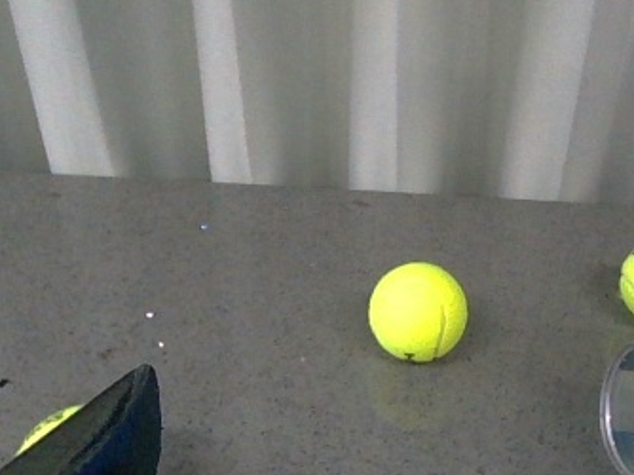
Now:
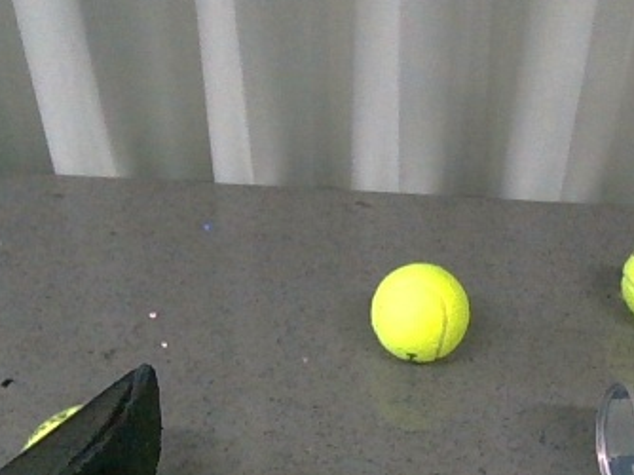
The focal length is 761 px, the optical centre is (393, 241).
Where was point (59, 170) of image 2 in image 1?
[56, 169]
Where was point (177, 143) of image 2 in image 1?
[174, 142]
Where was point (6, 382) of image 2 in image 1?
[2, 383]
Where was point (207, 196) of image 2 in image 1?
[205, 195]
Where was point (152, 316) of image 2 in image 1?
[149, 315]
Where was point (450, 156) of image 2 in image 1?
[448, 155]
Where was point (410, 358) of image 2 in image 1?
[408, 357]
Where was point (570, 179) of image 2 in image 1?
[568, 178]
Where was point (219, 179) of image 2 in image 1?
[216, 178]
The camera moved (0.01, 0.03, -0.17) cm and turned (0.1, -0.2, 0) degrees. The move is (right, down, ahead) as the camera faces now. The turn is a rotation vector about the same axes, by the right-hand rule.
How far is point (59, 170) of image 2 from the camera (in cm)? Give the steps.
In image 1: (56, 169)
Lens distortion: small
Corrected for the turn = (56, 169) rotated by (-0.1, 0.2, 0) degrees = (59, 170)
Shift in x = 59 - 59 = 0 px, too small to triangulate
Depth ≈ 75.3 cm
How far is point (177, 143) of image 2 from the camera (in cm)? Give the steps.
In image 1: (174, 142)
Lens distortion: small
Corrected for the turn = (174, 142) rotated by (-0.1, 0.2, 0) degrees = (177, 143)
Shift in x = 177 - 177 = 0 px, too small to triangulate
Depth ≈ 75.2 cm
